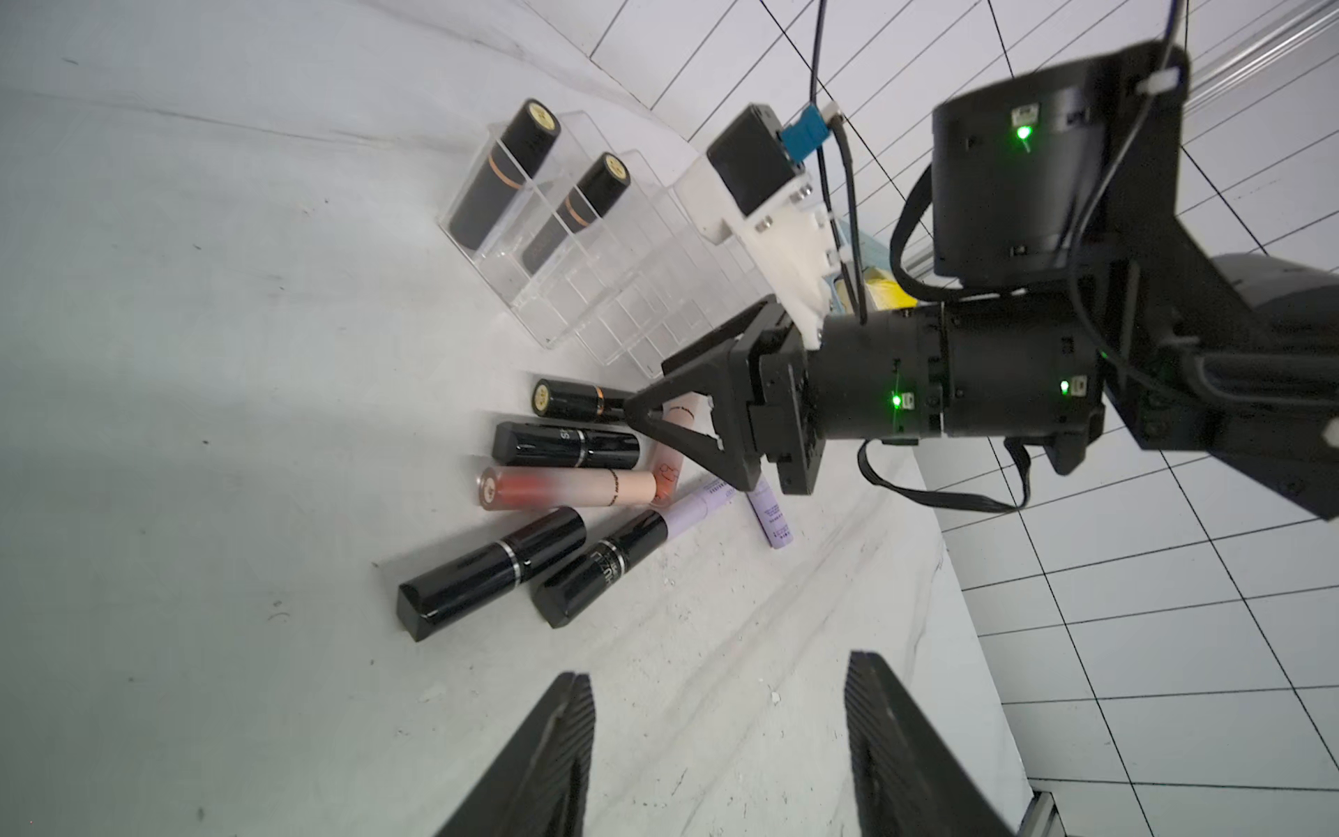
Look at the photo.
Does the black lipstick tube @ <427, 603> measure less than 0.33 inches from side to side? No
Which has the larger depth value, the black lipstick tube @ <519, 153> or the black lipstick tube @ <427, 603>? The black lipstick tube @ <519, 153>
